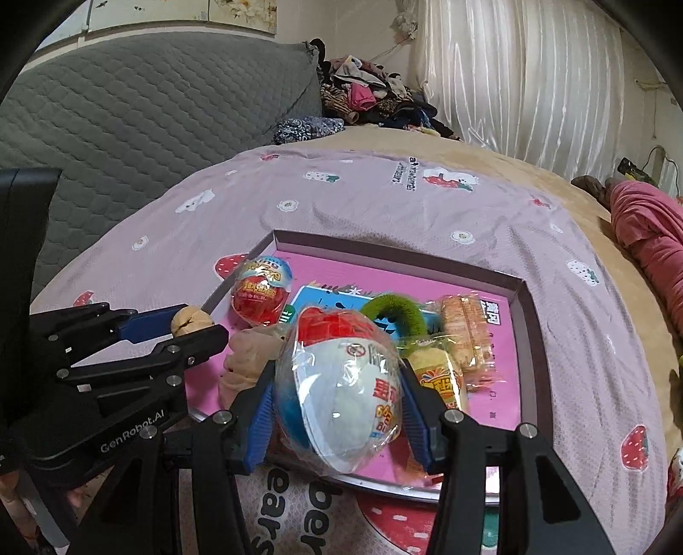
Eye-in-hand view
1. What is the distance between the camera and the point at <214, 169>?
Estimated at 56.9 centimetres.
2. Guess how far the wrapped toy egg at pixel <342, 384> is from the lens.
Roughly 8.0 centimetres.
3. For this image, determine the depth of the point at <513, 125>.
Approximately 150.9 centimetres.
